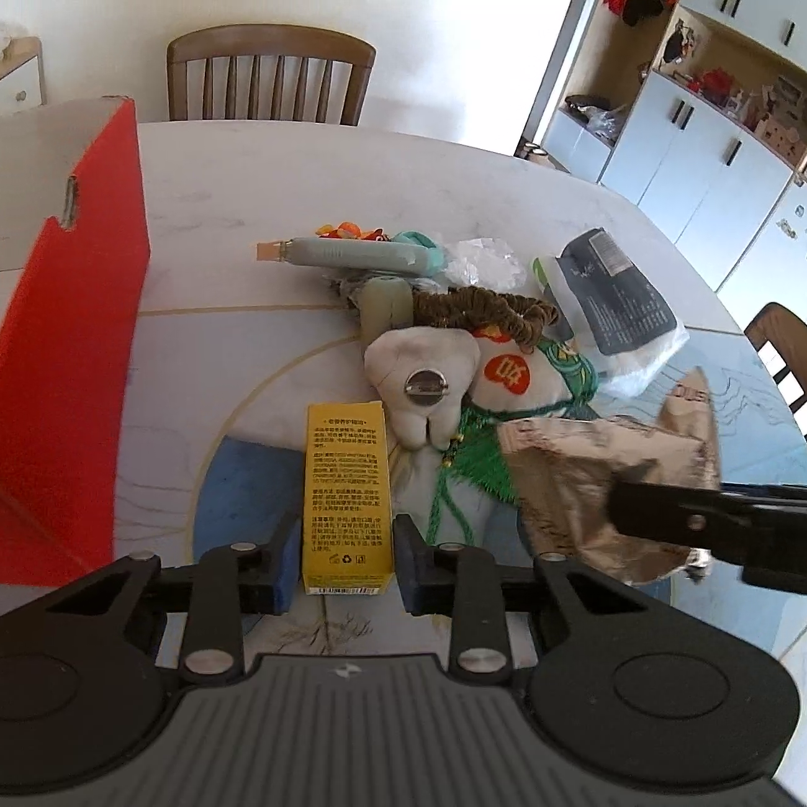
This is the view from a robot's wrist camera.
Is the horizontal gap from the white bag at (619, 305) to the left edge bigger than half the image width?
Yes
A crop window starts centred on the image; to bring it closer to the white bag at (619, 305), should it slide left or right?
Right
